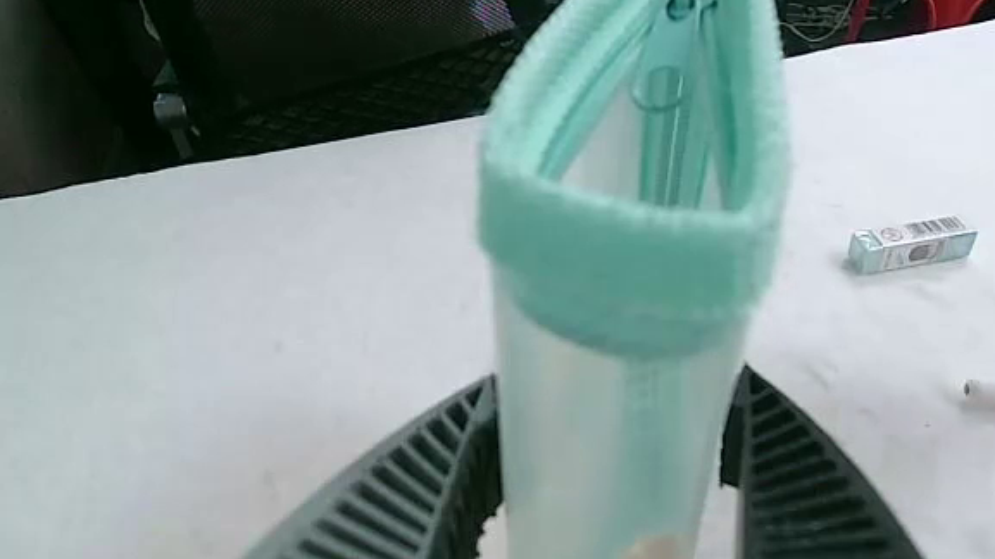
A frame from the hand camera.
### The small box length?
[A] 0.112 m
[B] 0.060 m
B

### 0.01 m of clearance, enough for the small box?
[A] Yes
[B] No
B

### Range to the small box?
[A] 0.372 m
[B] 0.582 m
A

